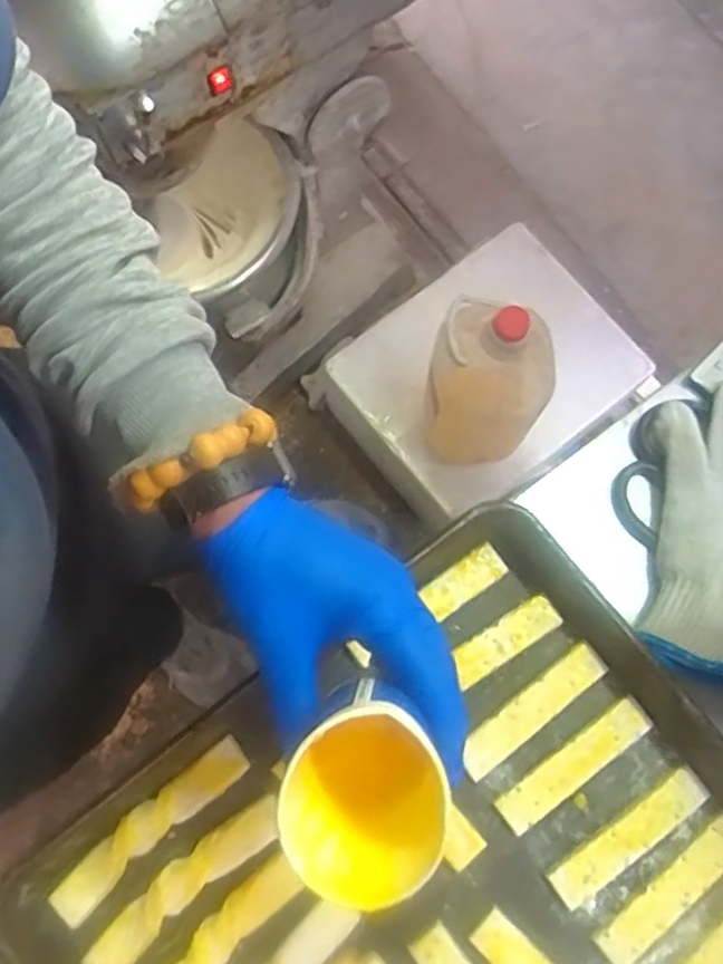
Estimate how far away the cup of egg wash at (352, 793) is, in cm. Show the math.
Edges: (365, 675), (365, 912)
Real span ≈ 10.0 cm
Span in the image = 912 − 675 = 237 px
Focal length ≈ 760 px
Depth = focal length × real span / span in the image = 760 × 10.0 / 237 = 32.1 cm
